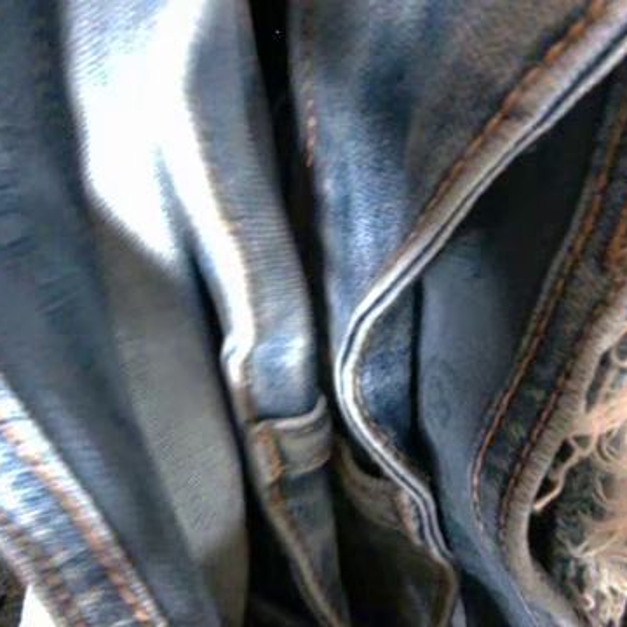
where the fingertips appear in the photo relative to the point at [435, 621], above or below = above
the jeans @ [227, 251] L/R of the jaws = left
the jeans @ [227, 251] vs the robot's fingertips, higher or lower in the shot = higher
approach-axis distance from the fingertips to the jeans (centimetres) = 1.6
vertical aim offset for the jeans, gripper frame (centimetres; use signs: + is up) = 4.1
